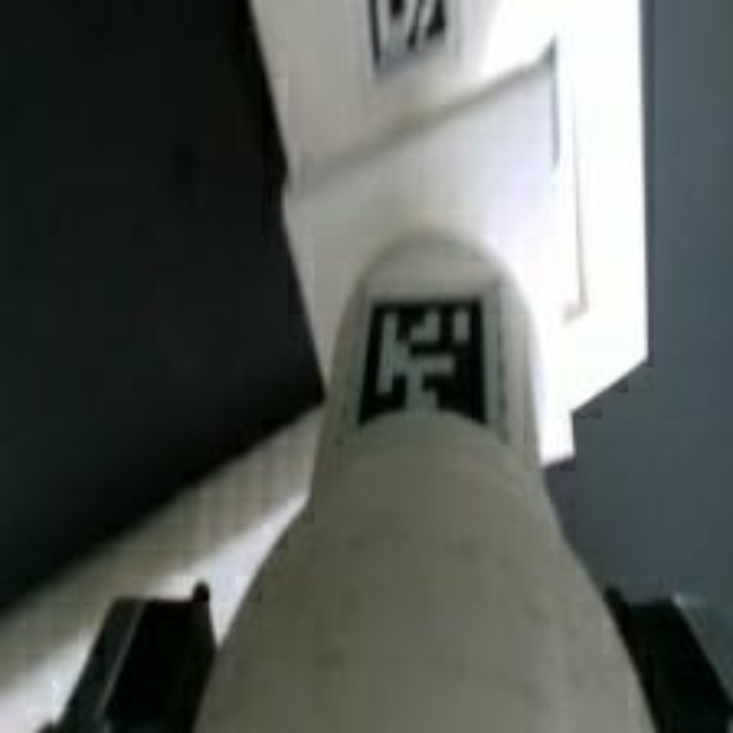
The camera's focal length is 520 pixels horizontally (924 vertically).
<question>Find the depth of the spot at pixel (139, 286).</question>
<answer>approx. 184 millimetres</answer>
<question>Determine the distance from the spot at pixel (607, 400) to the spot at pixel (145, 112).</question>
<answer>approx. 190 millimetres</answer>
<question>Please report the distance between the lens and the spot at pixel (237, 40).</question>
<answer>approx. 167 millimetres</answer>
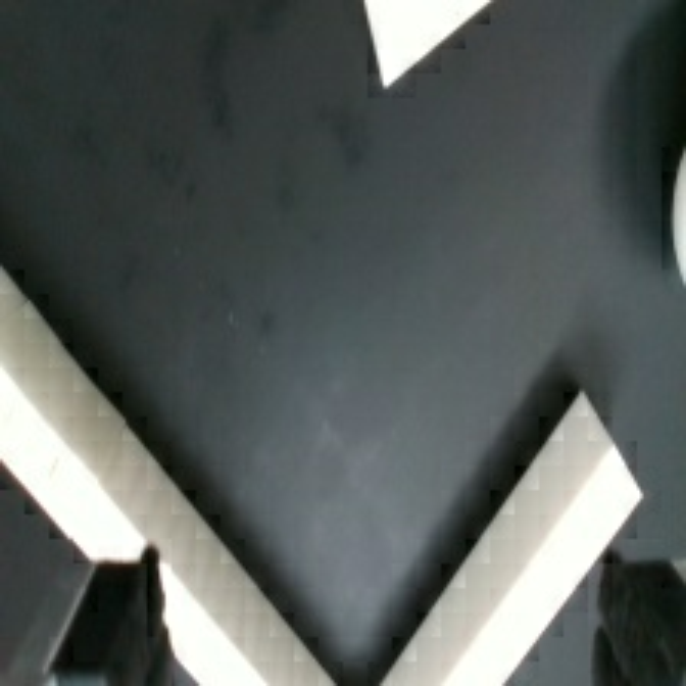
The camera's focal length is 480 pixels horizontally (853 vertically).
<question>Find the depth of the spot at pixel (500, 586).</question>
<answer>approx. 220 millimetres</answer>
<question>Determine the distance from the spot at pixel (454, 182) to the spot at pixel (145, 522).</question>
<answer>approx. 155 millimetres</answer>
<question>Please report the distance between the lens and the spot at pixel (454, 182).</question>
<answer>approx. 206 millimetres</answer>
